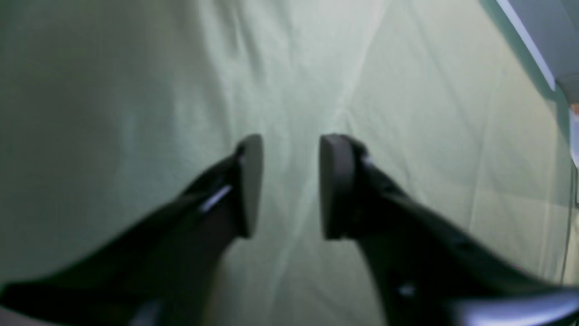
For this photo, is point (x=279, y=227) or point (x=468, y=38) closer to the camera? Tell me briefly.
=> Point (x=279, y=227), by the look of it.
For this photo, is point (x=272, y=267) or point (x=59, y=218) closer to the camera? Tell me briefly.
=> Point (x=59, y=218), by the look of it.
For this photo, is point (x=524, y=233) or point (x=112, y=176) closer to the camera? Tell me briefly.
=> Point (x=112, y=176), by the look of it.
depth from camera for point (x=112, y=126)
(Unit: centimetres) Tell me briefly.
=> 16.3 cm or so.
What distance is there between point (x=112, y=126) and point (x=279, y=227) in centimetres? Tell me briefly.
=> Roughly 13.9 cm in a straight line.
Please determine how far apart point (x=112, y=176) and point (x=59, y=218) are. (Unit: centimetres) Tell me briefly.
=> Looks like 3.5 cm.
